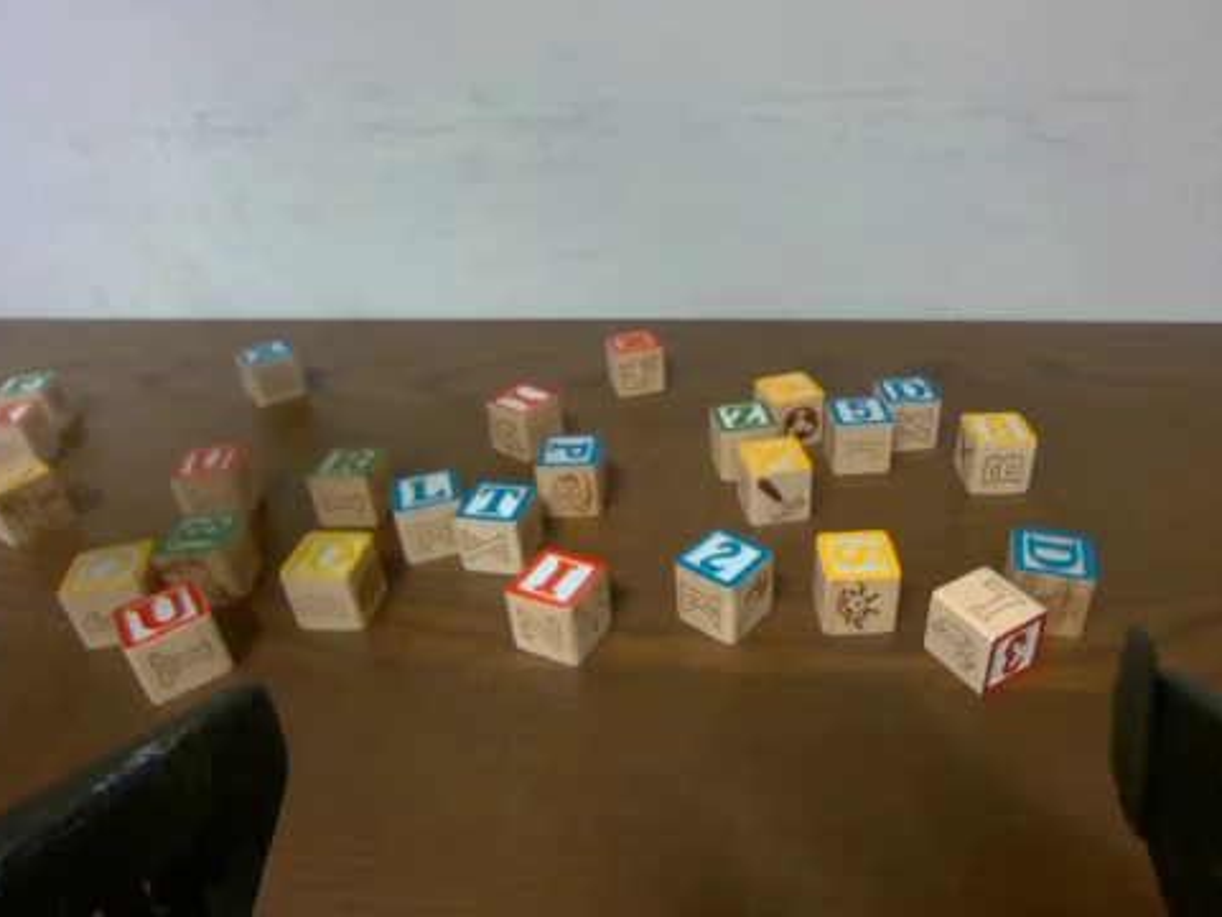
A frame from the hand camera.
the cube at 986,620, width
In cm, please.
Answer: 4.4
